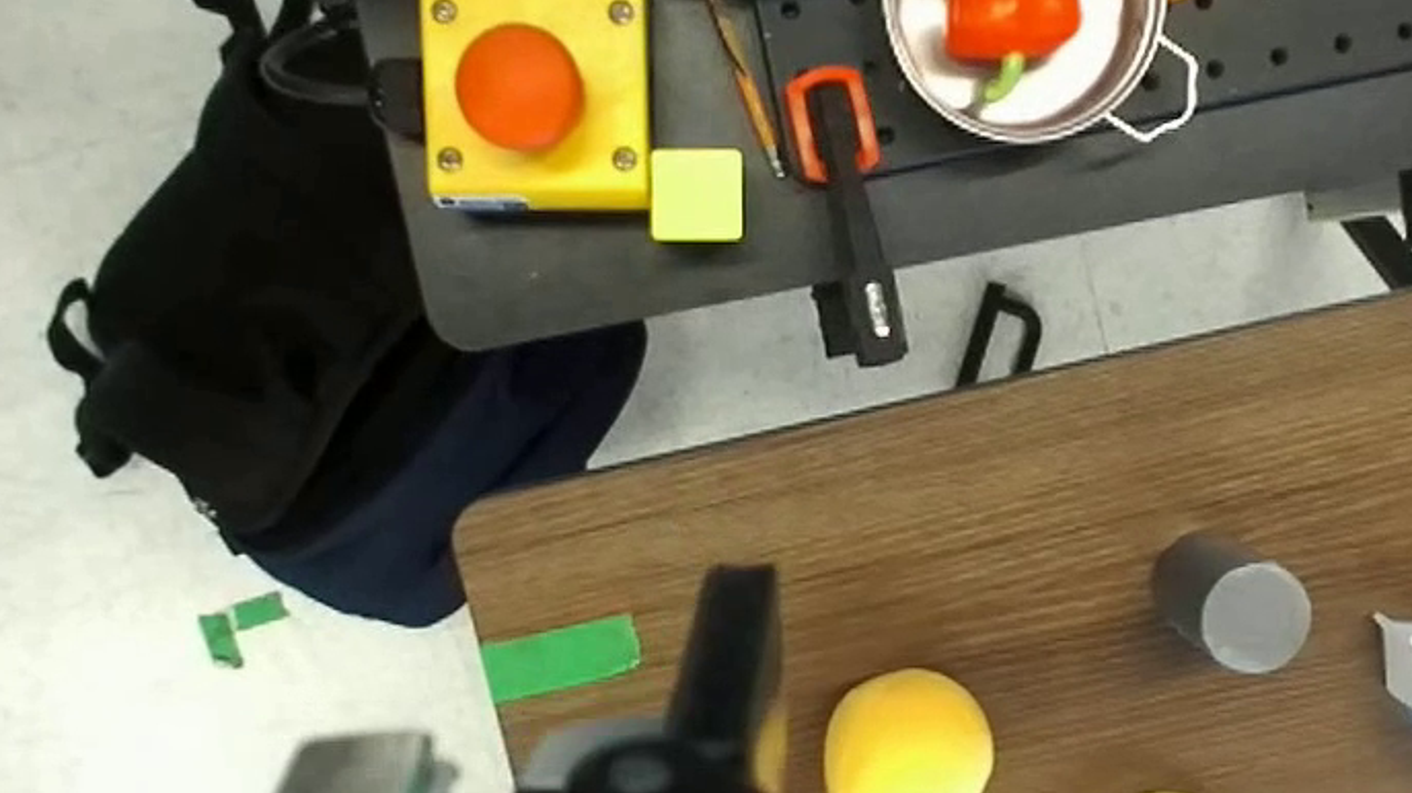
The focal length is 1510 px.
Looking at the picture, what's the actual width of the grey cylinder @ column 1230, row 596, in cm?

approx. 4.1 cm

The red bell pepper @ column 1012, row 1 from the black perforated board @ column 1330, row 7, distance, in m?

approx. 0.139 m

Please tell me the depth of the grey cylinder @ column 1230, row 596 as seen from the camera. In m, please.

approx. 0.564 m

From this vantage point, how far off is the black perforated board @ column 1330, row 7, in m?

approx. 0.583 m

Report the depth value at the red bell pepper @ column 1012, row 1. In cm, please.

approx. 52.6 cm

